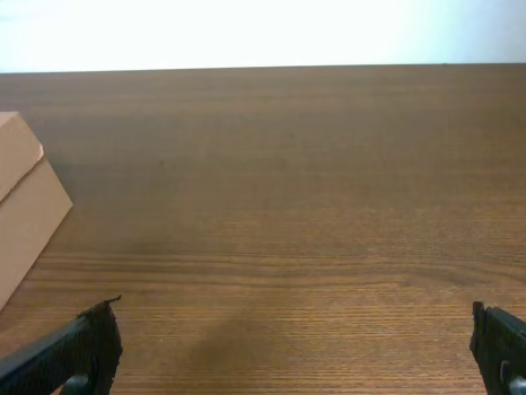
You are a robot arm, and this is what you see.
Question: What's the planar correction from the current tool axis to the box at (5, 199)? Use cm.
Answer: left by 21.6 cm, down by 4.4 cm

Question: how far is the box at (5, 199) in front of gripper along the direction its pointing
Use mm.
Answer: 165 mm

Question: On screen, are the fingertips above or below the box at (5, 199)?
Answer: below

